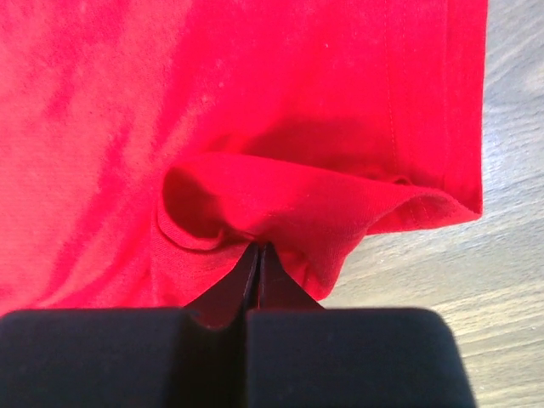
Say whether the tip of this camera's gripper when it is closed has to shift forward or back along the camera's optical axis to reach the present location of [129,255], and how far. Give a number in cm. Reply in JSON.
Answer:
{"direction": "forward", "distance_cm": 2.2}

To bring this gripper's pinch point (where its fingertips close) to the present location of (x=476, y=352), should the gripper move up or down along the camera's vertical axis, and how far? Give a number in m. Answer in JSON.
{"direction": "down", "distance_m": 0.057}

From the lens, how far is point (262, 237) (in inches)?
5.72

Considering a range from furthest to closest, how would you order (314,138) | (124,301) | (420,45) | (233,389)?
(124,301)
(314,138)
(420,45)
(233,389)

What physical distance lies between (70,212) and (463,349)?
21.4 centimetres

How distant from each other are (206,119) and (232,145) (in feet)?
0.05

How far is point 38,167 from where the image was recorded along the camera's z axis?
0.16 m

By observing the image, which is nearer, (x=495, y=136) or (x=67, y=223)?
(x=495, y=136)

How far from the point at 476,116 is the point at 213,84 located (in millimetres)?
101

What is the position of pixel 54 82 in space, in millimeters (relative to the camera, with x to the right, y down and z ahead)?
(-94, -53, 141)

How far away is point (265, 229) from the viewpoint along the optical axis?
14.1cm

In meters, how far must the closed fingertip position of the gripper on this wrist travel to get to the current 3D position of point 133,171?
0.07

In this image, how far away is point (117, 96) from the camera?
5.50 inches

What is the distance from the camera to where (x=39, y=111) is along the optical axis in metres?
0.15

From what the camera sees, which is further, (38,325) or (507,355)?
(507,355)

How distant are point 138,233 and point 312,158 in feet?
0.31

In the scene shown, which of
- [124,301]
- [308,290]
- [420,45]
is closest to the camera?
[420,45]

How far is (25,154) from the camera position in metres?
0.16

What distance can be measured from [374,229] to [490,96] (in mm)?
66

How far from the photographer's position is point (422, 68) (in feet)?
0.39

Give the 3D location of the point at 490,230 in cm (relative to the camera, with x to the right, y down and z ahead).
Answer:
(9.4, 1.1, 14.3)

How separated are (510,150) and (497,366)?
11.9 centimetres

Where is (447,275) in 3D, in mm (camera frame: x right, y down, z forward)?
(81, 33, 155)

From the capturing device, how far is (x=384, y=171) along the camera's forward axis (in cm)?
13.6

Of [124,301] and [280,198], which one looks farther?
[124,301]

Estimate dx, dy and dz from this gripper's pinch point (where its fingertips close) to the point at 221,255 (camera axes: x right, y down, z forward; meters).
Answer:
(-0.018, 0.003, 0.001)

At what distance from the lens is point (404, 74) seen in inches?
4.78
